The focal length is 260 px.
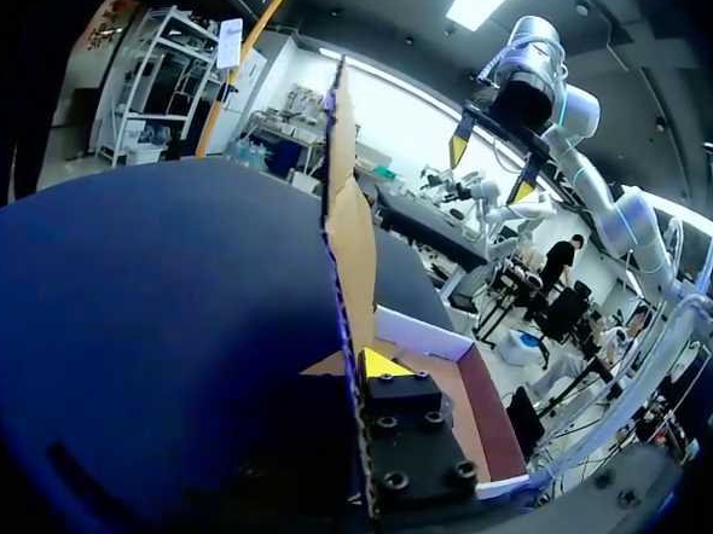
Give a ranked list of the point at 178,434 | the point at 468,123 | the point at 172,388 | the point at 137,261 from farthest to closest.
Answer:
the point at 468,123 > the point at 137,261 > the point at 172,388 > the point at 178,434

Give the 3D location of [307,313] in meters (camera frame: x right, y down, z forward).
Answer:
(-0.052, 0.050, 0.265)

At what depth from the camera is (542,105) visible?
0.648 feet

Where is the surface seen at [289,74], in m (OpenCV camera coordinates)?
(-1.343, -3.806, 3.874)

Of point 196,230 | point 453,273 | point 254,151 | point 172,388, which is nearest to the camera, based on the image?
point 172,388

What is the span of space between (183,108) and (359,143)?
10.410ft

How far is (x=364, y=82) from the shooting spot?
3.948 metres

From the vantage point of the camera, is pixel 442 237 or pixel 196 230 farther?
pixel 442 237

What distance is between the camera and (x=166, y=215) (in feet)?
0.903

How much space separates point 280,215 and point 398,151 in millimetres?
4568

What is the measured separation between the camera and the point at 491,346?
2.196m

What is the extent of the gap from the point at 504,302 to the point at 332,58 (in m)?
5.045

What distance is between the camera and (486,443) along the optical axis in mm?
184

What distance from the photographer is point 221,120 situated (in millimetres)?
3182

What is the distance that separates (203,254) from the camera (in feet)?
0.841

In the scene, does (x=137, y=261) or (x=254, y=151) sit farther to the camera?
(x=254, y=151)

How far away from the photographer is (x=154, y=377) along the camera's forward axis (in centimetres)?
11.9

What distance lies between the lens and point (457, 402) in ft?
0.771

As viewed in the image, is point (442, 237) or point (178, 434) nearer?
point (178, 434)

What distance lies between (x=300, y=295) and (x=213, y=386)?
0.156 meters

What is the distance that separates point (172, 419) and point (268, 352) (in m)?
0.103

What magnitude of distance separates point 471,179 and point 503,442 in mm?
2265

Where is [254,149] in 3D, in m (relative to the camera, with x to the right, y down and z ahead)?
(-1.545, -1.763, 3.335)
